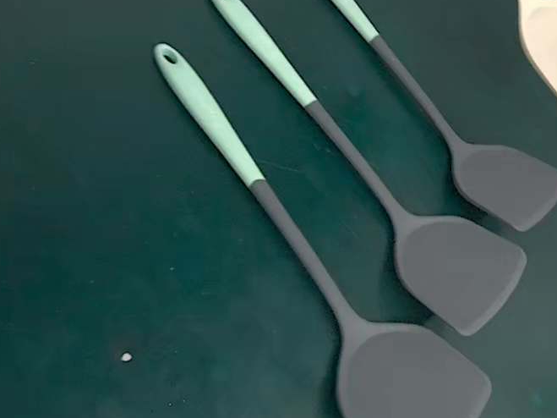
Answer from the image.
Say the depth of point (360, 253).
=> 0.422 m
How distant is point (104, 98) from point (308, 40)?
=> 0.162 m
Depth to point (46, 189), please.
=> 0.380 m
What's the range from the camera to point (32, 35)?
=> 0.415 m
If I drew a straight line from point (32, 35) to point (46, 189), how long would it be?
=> 0.098 m
